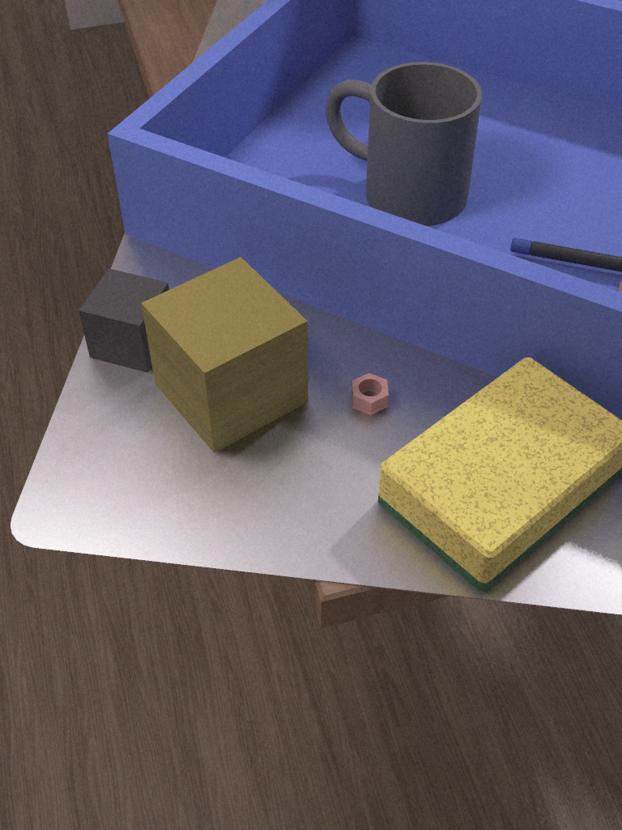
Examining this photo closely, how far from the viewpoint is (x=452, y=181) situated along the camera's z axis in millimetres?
638

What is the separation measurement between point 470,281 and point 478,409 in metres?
0.07

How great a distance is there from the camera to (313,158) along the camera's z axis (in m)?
0.71

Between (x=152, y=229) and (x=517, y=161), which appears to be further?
(x=517, y=161)

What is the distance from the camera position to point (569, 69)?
0.74 metres

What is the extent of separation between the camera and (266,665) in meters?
1.24

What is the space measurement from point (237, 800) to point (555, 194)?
30.26 inches

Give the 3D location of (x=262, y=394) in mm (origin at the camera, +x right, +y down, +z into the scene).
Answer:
(-26, -11, 533)

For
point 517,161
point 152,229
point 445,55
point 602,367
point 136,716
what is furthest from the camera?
point 136,716

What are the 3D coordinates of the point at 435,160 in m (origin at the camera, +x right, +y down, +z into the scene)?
(0.075, -0.154, 0.620)

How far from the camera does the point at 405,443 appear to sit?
54.4 cm

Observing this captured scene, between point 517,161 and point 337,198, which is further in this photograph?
point 517,161

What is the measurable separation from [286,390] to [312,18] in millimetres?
341

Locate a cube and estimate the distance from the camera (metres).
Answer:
(119, 318), 0.554 metres

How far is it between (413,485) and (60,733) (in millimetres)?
844

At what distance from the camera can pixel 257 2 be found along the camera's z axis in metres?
0.86

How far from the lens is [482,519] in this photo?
473 millimetres

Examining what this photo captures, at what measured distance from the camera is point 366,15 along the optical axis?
2.615ft

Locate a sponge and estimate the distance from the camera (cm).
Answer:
(502, 471), 49.1 cm
